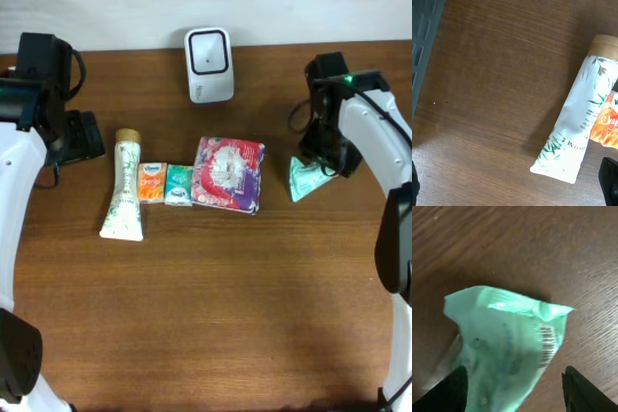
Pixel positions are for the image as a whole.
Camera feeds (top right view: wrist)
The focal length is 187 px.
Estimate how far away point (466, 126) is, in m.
0.30
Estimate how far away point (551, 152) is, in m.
0.26
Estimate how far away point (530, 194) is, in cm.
30.1
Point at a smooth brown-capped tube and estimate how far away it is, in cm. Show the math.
Pixel: (583, 115)
Endpoints: (551, 177), (611, 36)
Apparent size = sqrt((611 - 551)^2 + (177 - 36)^2) = 153 px
Real size ≈ 20.8 cm
Distance = focal length * real size / apparent size = 187 * 20.8 / 153 = 25.4 cm
